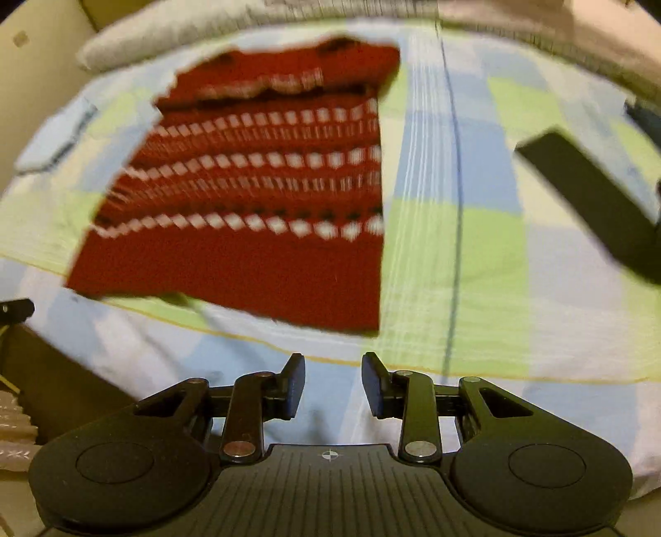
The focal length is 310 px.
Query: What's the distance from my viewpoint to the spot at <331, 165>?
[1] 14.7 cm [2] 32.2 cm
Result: 2
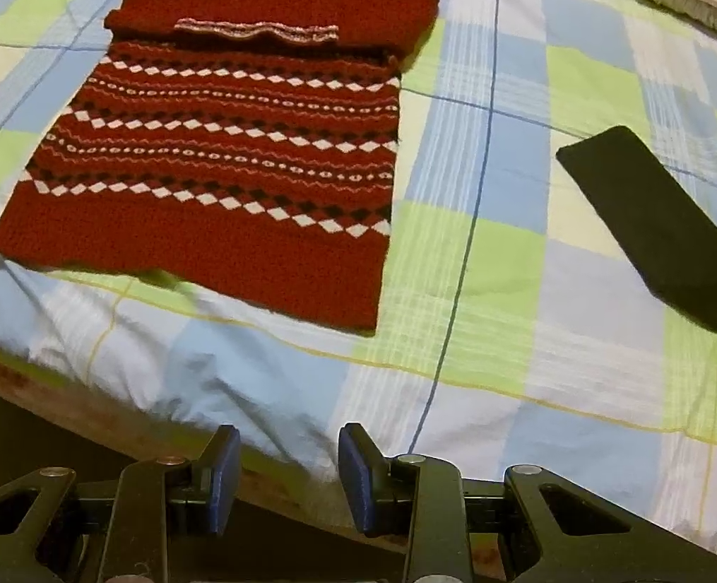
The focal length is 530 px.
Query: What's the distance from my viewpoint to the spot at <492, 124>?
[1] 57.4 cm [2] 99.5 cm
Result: 1
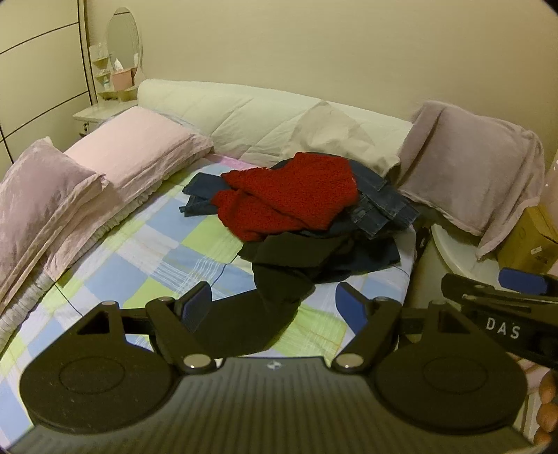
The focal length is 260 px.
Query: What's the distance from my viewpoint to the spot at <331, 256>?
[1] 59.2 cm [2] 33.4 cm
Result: 1
